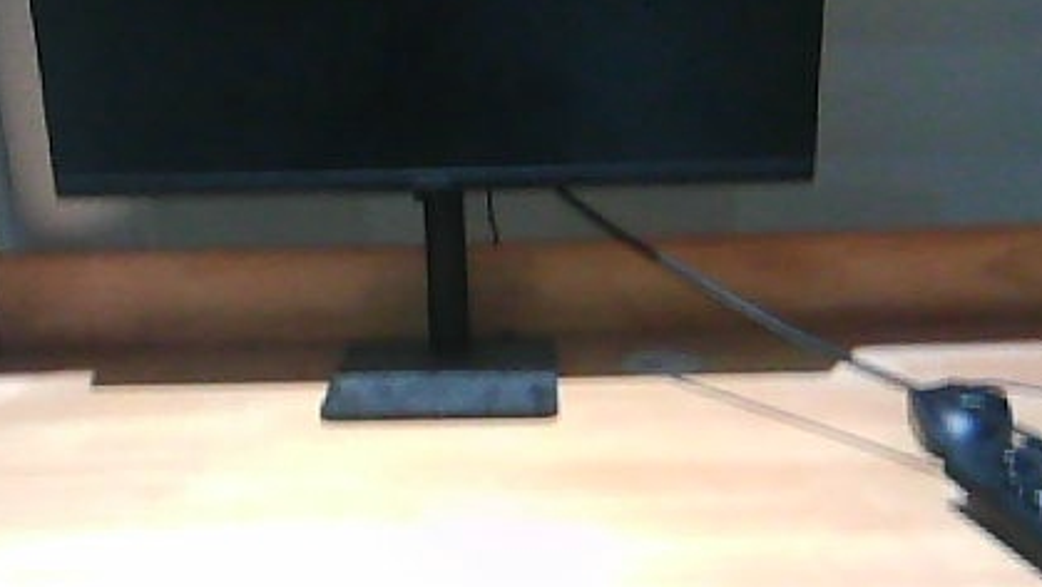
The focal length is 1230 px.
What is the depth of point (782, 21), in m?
0.821
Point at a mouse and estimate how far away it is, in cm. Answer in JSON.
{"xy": [963, 409], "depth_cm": 78.5}
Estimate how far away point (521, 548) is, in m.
0.680
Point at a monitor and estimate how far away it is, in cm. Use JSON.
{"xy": [414, 21], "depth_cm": 82.8}
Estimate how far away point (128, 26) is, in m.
0.830
